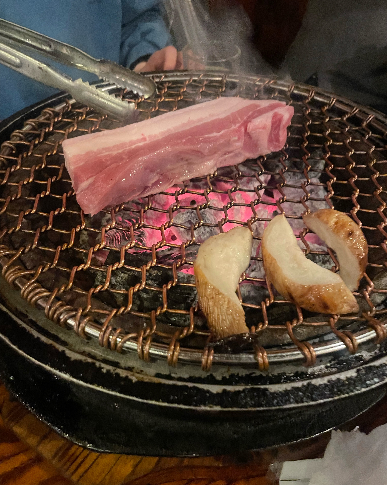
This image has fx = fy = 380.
Q1. Give me the longest visible dimension of the raw pork belly slice @ (171, 148). Give it in centimeters.
A1. 16.5 centimetres

Q2. Find the true width of the raw pork belly slice @ (171, 148). Give it in centimeters.
A2. 4.9 centimetres

Q3. how far is it the raw pork belly slice @ (171, 148) to the clear drinking glass @ (211, 56)
Give it in centimeters.
A3. 24.5 centimetres

Q4. Which sits closer to the camera, the grilled mushroom slice @ (222, 280) or the clear drinking glass, in this frame?
A4. the grilled mushroom slice

